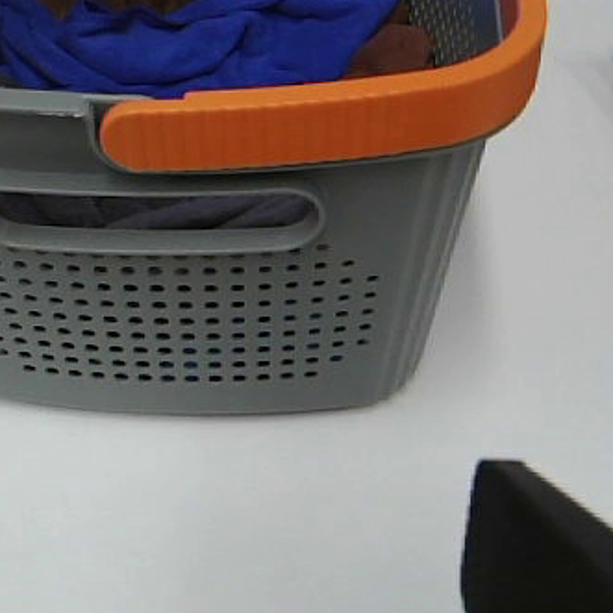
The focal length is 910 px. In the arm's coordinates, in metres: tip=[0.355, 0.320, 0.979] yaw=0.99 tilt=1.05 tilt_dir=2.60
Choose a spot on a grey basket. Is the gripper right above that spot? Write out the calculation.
Grey basket: at (308, 315)
Where the gripper would land: below the picture
Gap right in the picture ≈ 0.032 m
Gap up in the picture ≈ 0.167 m
Picture right, in the arm's axes = (cos(yaw), sin(yaw)) = (cos(0.99), sin(0.99)) = (0.549, 0.836)
Picture up, in the arm's axes = (-sin(yaw), cos(yaw)) = (-0.836, 0.549)
Move = gap right · picture right + gap up · picture up = 0.032 · (0.549, 0.836) + 0.167 · (-0.836, 0.549) = (-0.122, 0.118) m
Target = tip + move = (0.355, 0.320) + (-0.122, 0.118) = (0.233, 0.438) m
Length of the move = √((-0.122)² + 0.118²) = 0.170 m
Lined up (within 0.02 m)? 0.170 ≥ 0.02, so no
